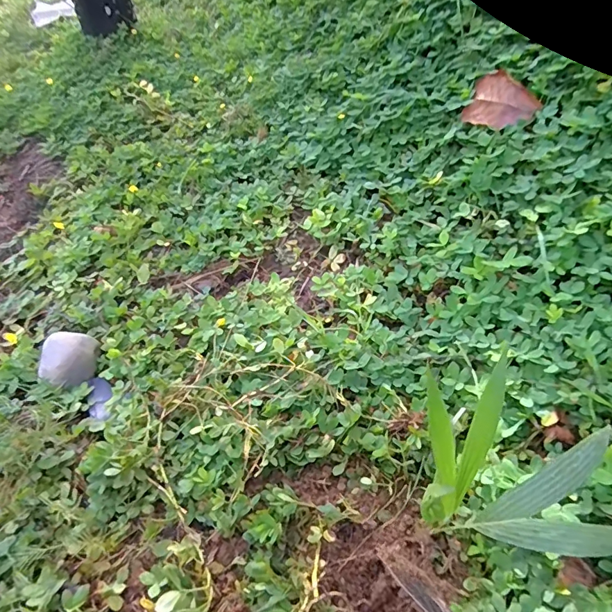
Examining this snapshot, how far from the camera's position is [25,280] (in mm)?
832

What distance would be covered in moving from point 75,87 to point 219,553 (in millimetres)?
1430

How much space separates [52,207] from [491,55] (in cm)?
100.1

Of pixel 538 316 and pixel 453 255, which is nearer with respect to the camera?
pixel 538 316

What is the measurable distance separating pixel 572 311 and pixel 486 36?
622 mm

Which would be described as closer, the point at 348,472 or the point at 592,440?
the point at 592,440

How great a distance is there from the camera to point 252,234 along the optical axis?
33.53 inches

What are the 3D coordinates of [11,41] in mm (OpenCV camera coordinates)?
(-1241, -1112, 1789)

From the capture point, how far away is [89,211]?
933 mm

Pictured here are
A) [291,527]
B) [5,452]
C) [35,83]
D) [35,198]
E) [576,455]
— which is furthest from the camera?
[35,83]

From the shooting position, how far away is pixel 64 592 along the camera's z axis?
1.497 feet

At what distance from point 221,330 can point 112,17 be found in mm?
1427

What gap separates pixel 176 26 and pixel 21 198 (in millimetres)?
1047

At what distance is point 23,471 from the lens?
553 millimetres

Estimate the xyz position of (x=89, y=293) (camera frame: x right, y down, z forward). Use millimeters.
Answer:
(-399, -22, 784)

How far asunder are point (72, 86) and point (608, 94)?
1.438 meters

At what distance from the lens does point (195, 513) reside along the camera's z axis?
1.682 feet

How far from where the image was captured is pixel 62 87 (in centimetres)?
132.5

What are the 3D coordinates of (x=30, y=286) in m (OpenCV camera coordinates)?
(-0.528, -0.038, 0.815)

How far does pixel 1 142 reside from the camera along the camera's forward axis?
1217 millimetres

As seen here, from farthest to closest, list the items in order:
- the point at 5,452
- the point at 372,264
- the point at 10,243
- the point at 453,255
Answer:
the point at 10,243 > the point at 372,264 > the point at 453,255 > the point at 5,452

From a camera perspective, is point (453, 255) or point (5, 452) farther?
point (453, 255)

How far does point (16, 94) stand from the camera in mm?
1299
